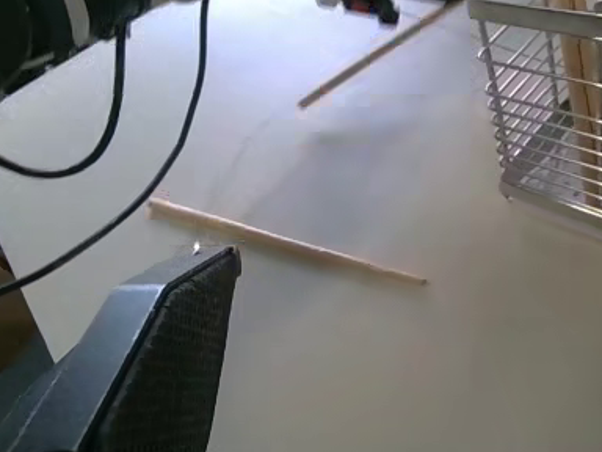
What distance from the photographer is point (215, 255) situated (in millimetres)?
98

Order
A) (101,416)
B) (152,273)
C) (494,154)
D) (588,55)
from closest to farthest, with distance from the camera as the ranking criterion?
(101,416)
(152,273)
(588,55)
(494,154)

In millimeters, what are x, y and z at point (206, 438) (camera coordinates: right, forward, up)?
(-13, 89, -30)

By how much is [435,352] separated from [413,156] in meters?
0.156

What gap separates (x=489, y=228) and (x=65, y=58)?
0.815 ft

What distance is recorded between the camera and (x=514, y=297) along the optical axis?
31.7 centimetres

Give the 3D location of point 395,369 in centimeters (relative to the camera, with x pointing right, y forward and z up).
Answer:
(4.9, 31.5, -7.4)

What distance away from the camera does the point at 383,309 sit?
344mm

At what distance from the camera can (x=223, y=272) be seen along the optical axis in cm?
9.8

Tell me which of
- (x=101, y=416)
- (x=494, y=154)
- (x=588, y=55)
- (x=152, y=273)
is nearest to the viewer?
(x=101, y=416)

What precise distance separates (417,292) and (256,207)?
0.147 m

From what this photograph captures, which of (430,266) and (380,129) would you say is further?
(380,129)

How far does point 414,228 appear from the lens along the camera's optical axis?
1.236ft

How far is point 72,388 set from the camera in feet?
0.212

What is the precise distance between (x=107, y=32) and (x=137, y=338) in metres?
0.306

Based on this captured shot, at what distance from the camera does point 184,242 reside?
44.3 cm

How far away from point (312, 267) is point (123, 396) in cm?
32.2

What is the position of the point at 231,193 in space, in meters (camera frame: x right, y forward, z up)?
(-0.050, 0.463, 0.024)

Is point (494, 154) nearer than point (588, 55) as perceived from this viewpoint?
No

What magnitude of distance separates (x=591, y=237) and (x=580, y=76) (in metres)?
0.088

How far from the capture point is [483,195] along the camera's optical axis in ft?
1.227

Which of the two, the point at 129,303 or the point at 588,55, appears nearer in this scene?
the point at 129,303

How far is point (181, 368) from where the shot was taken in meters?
0.078
